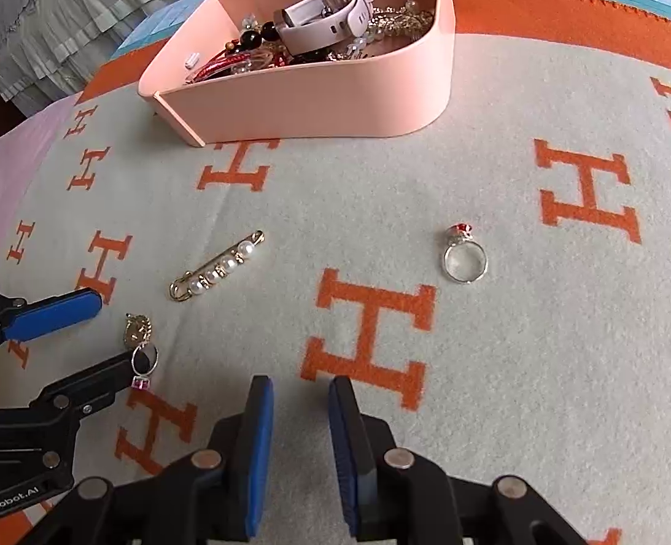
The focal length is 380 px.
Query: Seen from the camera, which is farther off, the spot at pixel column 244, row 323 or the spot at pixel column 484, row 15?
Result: the spot at pixel column 484, row 15
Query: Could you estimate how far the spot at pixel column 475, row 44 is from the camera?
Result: 17.9cm
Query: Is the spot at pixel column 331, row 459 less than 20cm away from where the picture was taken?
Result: yes
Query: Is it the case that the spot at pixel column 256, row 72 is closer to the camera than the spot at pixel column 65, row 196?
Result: yes
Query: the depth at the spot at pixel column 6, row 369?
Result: 20.7cm
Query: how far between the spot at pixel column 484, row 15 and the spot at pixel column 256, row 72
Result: 16.0cm
